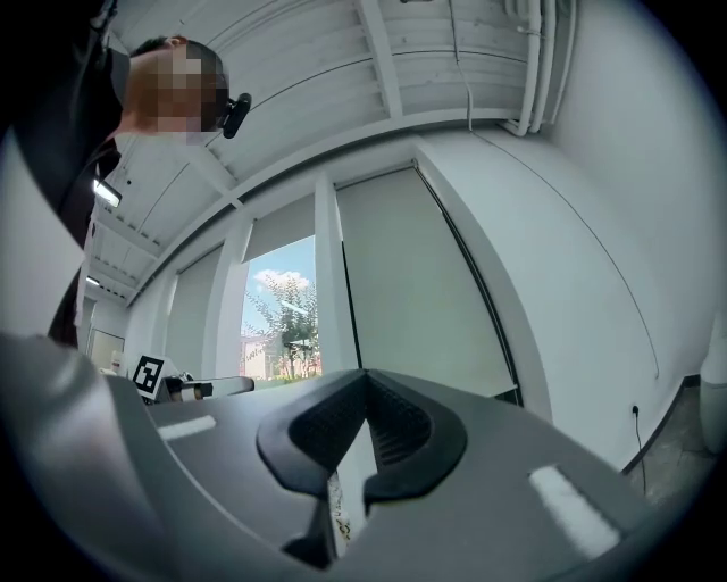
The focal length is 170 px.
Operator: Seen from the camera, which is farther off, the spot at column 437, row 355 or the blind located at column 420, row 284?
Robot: I'd go with the blind located at column 420, row 284.
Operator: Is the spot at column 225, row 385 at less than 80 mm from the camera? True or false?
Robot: false
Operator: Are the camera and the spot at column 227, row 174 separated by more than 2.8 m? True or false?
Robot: false
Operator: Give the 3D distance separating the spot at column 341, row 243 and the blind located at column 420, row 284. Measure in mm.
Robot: It comes to 574 mm.
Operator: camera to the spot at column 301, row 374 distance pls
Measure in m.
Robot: I'd say 0.892 m.
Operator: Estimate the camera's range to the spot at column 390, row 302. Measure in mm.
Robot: The depth is 890 mm.
